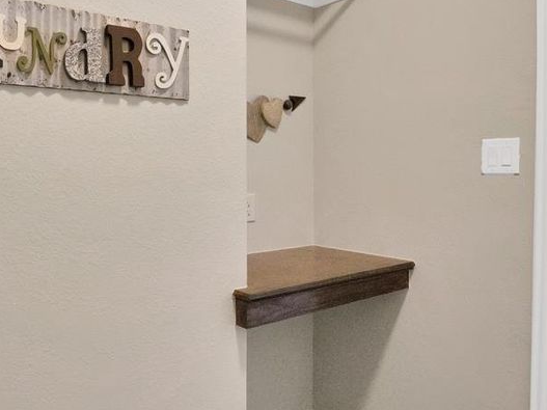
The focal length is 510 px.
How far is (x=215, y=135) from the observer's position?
145 centimetres

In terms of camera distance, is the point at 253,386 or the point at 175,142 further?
the point at 253,386

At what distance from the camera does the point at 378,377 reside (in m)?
2.26

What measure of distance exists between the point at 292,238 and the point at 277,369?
591 mm

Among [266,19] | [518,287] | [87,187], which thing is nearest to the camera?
[87,187]

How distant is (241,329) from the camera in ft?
5.13

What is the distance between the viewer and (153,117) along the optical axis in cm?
131

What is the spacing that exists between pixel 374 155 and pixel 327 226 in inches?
15.8

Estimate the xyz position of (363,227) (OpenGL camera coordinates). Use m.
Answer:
(0.37, -0.09, -2.26)

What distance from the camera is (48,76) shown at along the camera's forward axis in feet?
3.66

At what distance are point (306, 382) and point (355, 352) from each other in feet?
1.05

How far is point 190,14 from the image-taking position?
1.38m

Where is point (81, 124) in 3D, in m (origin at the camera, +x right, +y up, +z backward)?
(-0.46, 0.19, -1.18)

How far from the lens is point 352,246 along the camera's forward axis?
2.30 metres

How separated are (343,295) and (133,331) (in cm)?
82

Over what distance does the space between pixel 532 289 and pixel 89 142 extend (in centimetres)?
147

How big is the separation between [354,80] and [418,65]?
285 millimetres

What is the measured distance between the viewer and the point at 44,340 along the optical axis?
1140 millimetres

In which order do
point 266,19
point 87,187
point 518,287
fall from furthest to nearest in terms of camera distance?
1. point 266,19
2. point 518,287
3. point 87,187

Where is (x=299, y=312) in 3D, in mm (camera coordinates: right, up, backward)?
(78, -350, -1711)

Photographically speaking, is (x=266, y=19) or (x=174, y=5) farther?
(x=266, y=19)

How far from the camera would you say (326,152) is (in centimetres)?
237

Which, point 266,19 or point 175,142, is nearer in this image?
point 175,142
